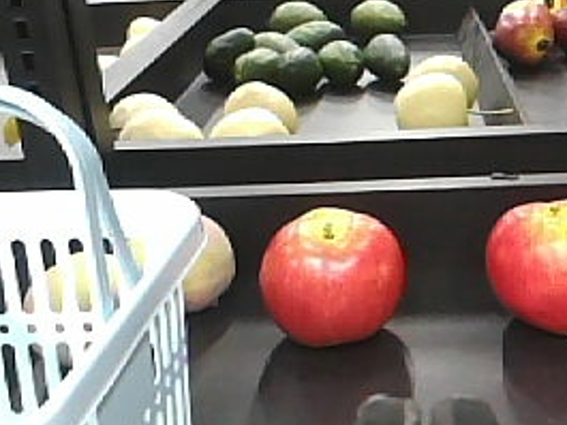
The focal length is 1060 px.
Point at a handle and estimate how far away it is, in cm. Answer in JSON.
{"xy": [3, 97], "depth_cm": 41.9}
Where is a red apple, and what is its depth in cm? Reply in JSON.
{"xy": [330, 278], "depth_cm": 68.0}
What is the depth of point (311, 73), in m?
1.28
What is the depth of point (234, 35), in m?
1.33
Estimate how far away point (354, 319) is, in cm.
69.3
